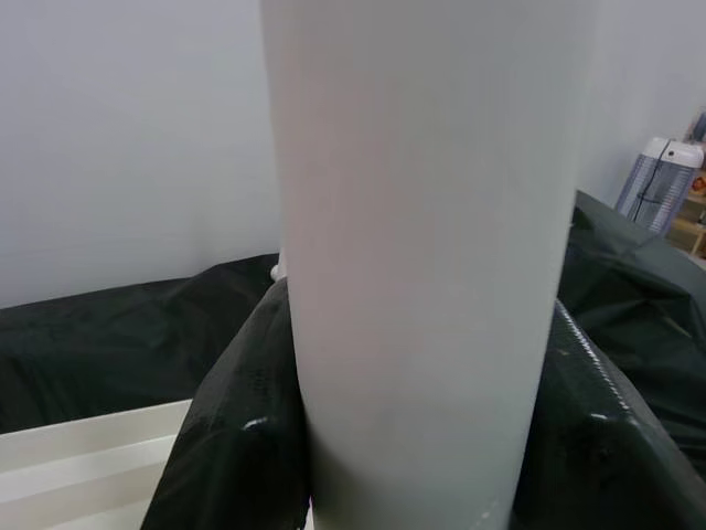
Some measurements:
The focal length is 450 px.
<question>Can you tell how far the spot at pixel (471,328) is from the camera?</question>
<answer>53 millimetres</answer>
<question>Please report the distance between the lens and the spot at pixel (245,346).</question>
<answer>65 millimetres</answer>
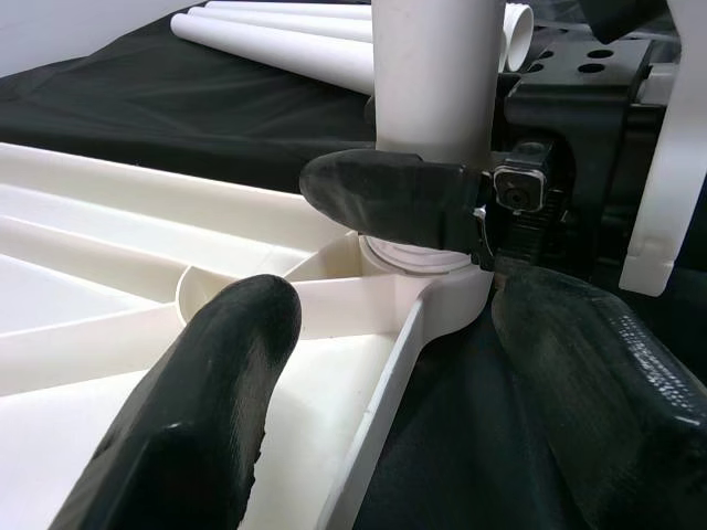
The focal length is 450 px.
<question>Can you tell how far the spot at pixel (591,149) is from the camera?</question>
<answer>104 millimetres</answer>
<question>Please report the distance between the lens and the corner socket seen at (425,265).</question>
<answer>149 millimetres</answer>
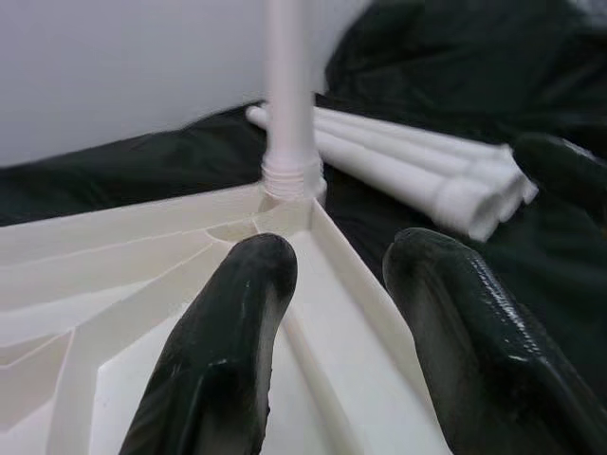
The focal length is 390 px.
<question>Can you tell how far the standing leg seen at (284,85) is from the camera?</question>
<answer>264 millimetres</answer>
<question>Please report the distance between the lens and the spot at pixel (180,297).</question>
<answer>240 millimetres</answer>
